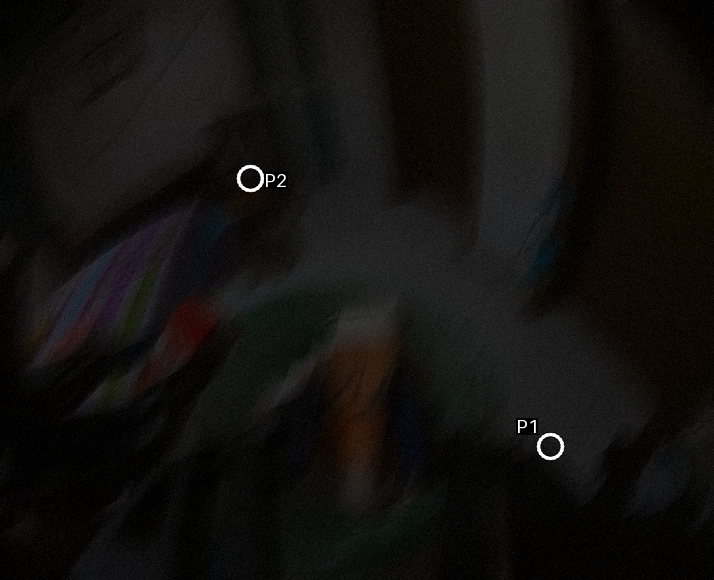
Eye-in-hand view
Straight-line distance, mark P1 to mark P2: 2.36 m.
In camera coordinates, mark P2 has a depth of 1.81 m.
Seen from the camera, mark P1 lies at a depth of 0.67 m.
